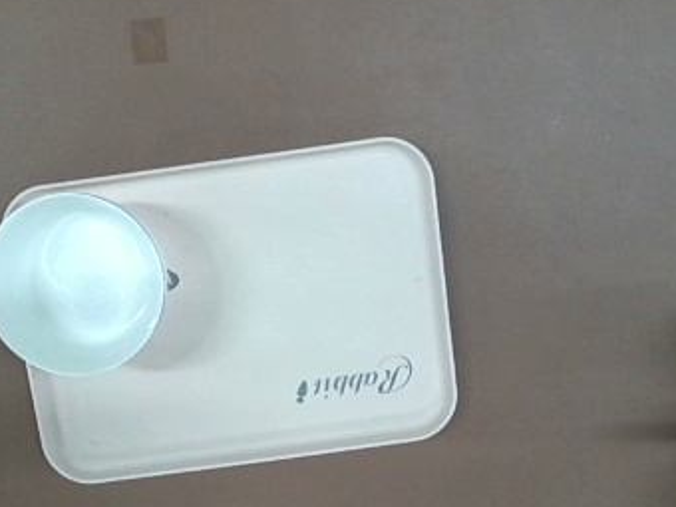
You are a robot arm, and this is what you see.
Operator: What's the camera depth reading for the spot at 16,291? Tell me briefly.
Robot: The spot at 16,291 is at a depth of 50.7 cm.
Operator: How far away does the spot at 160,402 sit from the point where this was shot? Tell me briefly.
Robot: The depth of the spot at 160,402 is 55.6 cm.
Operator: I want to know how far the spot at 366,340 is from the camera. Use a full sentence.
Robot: From the lens, the spot at 366,340 is about 56.2 cm away.
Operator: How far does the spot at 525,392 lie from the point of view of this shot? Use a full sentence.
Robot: The distance between the camera and the spot at 525,392 comes out to 57.6 cm.
